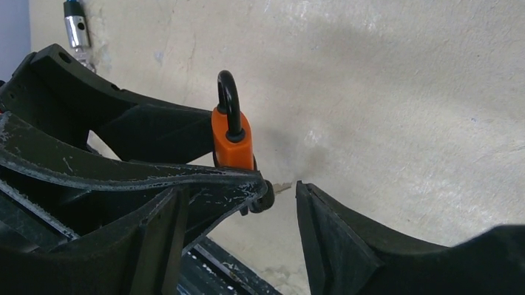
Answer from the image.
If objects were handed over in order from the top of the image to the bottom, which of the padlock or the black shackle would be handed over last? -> the padlock
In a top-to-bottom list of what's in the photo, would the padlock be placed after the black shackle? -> yes
